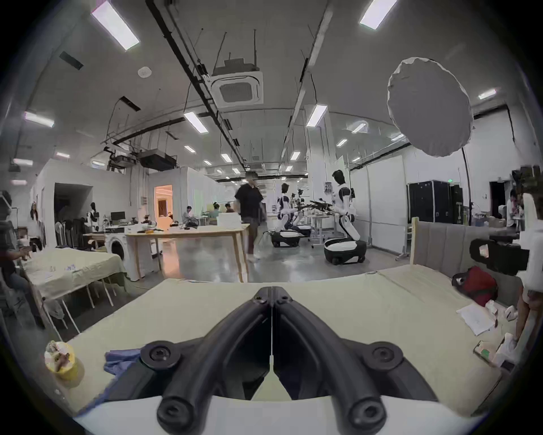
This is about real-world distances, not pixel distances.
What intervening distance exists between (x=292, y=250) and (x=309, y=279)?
59.12 inches

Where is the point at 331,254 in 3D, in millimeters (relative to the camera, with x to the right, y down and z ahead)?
(944, 573, 2375)

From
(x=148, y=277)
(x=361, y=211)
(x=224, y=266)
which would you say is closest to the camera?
(x=148, y=277)

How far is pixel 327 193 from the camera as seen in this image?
5.64 m

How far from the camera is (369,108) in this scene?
488.3cm

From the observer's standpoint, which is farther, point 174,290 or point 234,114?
point 234,114

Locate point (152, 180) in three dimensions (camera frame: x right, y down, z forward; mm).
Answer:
(-5717, -1812, 6169)

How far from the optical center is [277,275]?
2.25 meters

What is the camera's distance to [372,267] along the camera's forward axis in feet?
6.69

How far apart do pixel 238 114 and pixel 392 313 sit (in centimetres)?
743.3

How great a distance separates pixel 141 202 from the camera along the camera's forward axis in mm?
5755

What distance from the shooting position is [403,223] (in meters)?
2.15

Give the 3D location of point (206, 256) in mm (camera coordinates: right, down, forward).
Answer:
(-1472, 860, 3399)

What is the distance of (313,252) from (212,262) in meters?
2.05

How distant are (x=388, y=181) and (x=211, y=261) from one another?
3.75 m

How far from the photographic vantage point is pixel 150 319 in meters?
0.53

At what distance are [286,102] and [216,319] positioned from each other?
6633 mm

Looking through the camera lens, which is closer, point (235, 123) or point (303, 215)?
point (303, 215)

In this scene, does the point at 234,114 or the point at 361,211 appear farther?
the point at 234,114

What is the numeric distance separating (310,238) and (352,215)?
210.4 cm

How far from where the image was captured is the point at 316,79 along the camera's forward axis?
3.65 meters

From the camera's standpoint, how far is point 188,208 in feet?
18.92

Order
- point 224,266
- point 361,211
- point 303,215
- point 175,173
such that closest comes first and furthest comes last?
point 224,266 → point 361,211 → point 303,215 → point 175,173
